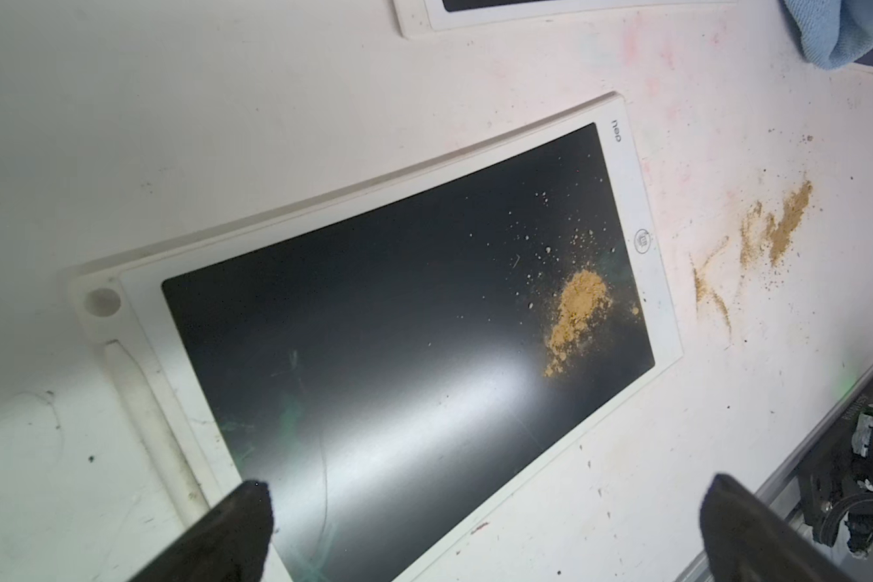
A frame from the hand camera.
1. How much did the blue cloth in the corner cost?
I can't tell what the cloth cost from a photo.
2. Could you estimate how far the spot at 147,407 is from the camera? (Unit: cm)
around 14.5 centimetres
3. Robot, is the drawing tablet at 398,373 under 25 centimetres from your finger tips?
yes
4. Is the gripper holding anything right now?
No, its dark fingers are open with nothing held between them.
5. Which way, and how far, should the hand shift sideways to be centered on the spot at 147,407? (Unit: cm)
11.3 centimetres to the left
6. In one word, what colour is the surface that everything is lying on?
White
